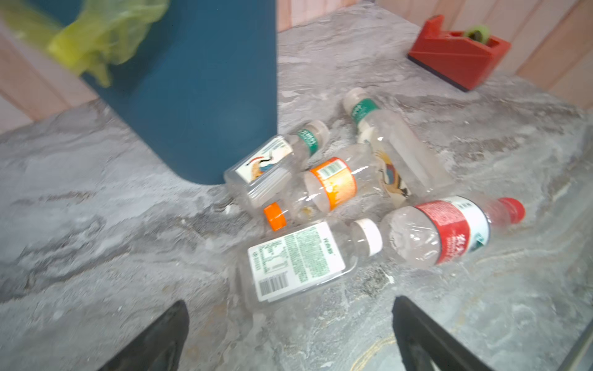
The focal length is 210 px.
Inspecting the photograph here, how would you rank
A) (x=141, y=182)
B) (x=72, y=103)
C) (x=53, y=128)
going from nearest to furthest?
(x=141, y=182) → (x=53, y=128) → (x=72, y=103)

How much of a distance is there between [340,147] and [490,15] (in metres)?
0.492

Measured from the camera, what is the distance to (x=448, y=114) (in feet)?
1.235

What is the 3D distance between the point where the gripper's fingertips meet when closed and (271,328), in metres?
0.159

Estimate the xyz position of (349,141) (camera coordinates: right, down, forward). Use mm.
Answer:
(99, -79, 351)

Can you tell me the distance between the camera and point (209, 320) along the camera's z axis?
0.231 metres

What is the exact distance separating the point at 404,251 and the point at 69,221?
43.7 cm

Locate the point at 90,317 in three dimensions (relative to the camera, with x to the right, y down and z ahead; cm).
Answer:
(-22.7, 13.4, 23.6)

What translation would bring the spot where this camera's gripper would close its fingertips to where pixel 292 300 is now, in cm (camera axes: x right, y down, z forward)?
(0.4, 6.5, 14.4)

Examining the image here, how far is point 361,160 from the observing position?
25.8cm

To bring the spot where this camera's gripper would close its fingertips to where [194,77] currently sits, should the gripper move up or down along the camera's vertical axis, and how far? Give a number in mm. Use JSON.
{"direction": "up", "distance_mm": 140}

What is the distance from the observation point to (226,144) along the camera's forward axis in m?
0.250

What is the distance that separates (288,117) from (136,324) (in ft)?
1.145

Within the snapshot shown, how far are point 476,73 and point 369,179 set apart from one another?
320mm

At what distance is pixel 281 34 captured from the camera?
0.533 metres

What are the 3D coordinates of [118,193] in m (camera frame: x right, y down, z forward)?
(-0.259, 0.003, 0.314)

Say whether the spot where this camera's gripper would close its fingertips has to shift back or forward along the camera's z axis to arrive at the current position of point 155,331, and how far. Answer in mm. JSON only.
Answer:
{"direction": "back", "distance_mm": 20}

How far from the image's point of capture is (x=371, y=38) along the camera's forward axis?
1.678 ft

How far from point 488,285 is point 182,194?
1.335 feet

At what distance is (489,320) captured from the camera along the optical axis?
22.3 centimetres

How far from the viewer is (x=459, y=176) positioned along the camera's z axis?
312 mm

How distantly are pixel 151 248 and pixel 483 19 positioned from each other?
2.611 ft

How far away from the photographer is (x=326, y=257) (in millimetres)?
219

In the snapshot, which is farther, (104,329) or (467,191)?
(467,191)

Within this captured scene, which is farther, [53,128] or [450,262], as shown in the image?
[53,128]

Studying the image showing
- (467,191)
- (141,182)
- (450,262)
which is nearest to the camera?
(450,262)

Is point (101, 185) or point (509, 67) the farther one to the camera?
point (509, 67)
